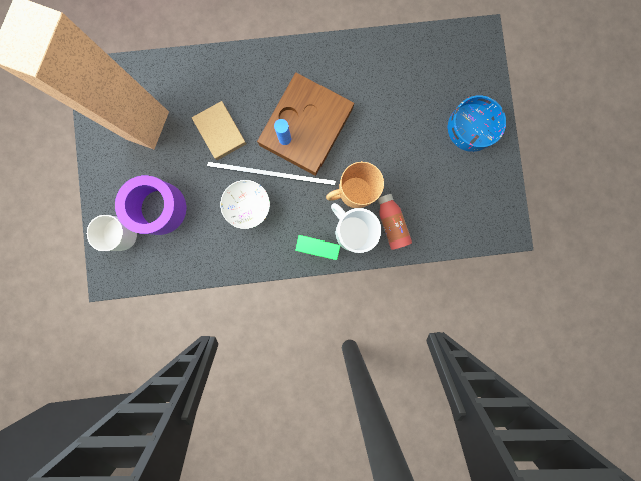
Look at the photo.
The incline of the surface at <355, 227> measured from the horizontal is 0 degrees.
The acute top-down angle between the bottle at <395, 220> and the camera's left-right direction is 71 degrees.
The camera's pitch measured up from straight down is 2 degrees.
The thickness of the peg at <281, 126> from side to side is 3 cm.
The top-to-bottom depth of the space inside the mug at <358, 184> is 8 cm.
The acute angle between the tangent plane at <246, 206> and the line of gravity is 90 degrees.
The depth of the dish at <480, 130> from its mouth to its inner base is 2 cm.
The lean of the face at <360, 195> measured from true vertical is 90 degrees.
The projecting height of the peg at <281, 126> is 6 cm.
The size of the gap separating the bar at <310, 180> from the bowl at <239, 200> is 3 cm.
